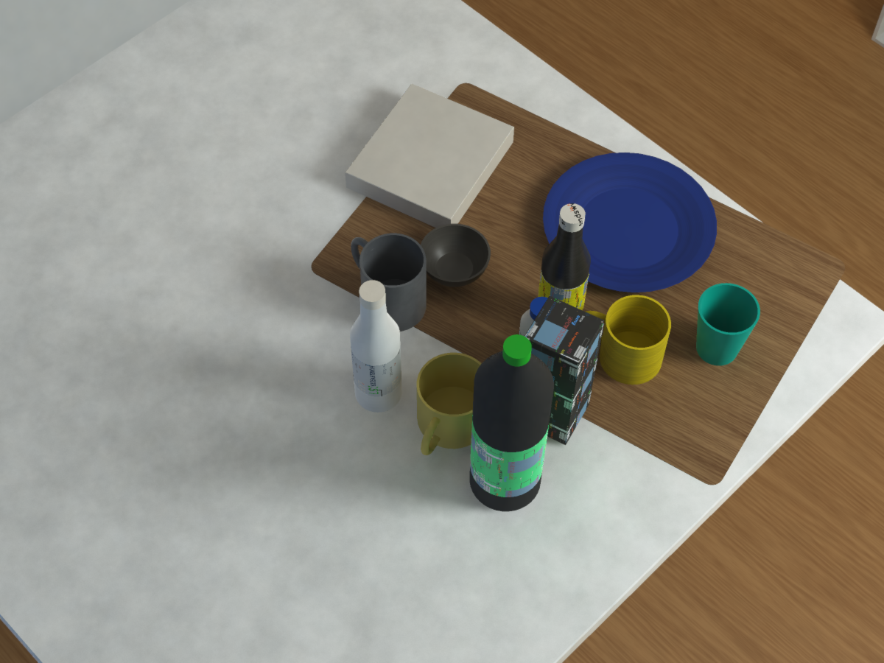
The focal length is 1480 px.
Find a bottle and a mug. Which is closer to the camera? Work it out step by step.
Bottle: at (376, 351), depth ≈ 175.1 cm
Mug: at (636, 331), depth ≈ 192.9 cm
Compare the depths: 175.1 < 192.9
Closer: bottle
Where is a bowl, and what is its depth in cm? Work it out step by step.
Location: (455, 254)
Edges: (426, 260), (490, 248)
Size in pixels = √((490 - 426)² + (260 - 248)²) = 65 px
Physical size ≈ 8.8 cm
Depth = focal length · physical size / size in pixels = 1480 · 8.8 / 65 = 200.4 cm
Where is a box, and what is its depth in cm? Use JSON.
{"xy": [567, 360], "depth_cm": 168.6}
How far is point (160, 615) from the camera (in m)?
1.725
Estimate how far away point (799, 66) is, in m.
3.414
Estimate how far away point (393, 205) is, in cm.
203.5
